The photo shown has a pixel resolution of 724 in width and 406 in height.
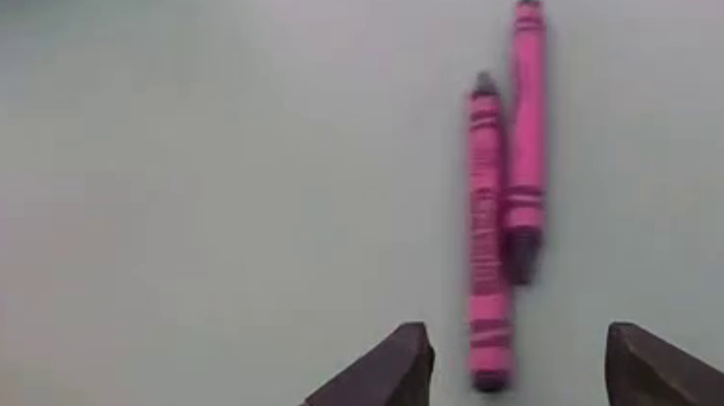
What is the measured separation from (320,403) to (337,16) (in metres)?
0.176

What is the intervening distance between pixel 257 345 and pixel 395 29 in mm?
112

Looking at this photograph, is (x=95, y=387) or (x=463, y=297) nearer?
(x=463, y=297)

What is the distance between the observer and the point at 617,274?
0.425 ft

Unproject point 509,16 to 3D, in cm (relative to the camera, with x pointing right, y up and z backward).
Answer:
(4.6, 5.8, -19.3)

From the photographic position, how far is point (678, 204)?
0.133 metres

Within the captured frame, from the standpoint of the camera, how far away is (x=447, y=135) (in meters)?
0.174

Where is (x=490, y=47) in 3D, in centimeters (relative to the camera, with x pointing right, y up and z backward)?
(3.9, 4.7, -18.8)

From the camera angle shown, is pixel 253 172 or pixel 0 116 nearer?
pixel 253 172

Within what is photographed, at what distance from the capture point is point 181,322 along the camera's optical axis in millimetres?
172

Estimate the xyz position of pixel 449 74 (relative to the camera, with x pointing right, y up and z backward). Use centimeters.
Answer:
(2.7, 3.8, -18.8)

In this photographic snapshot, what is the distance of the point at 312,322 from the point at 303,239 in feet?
0.086

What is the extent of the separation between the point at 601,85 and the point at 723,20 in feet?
0.123

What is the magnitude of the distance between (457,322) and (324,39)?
0.121 meters

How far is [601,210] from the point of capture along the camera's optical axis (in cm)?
14.1

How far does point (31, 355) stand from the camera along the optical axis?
18.7cm

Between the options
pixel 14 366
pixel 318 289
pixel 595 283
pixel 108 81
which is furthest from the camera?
pixel 108 81

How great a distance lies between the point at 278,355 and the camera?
0.154 meters

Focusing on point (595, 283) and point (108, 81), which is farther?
point (108, 81)

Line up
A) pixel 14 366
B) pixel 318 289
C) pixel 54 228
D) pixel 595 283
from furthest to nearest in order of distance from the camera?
pixel 54 228, pixel 14 366, pixel 318 289, pixel 595 283

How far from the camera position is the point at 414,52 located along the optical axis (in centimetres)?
19.9

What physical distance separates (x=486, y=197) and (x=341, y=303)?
0.044 metres

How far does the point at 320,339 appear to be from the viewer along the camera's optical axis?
15.1 cm
